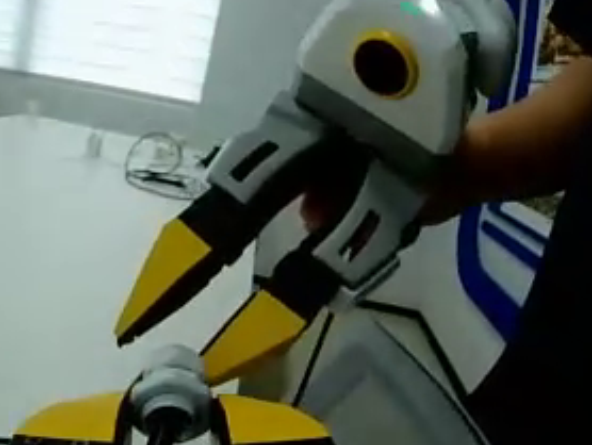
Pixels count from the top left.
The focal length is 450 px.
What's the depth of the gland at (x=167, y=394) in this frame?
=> Approximately 4.4 in.
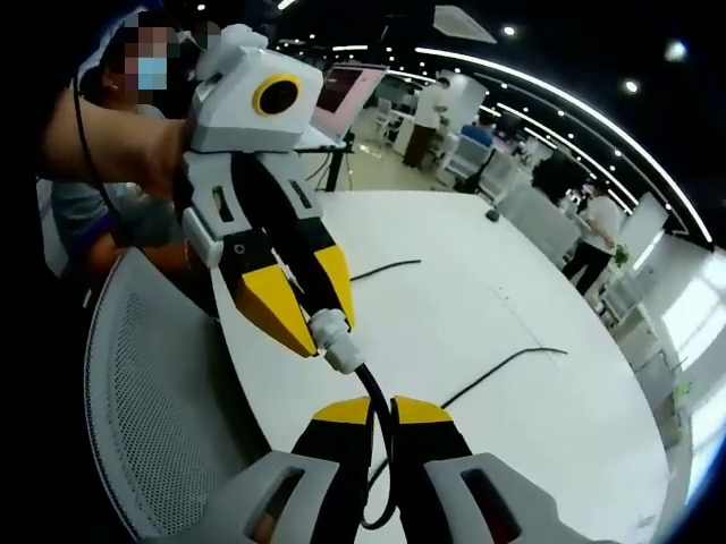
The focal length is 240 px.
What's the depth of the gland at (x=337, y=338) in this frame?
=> Approximately 4.3 in.
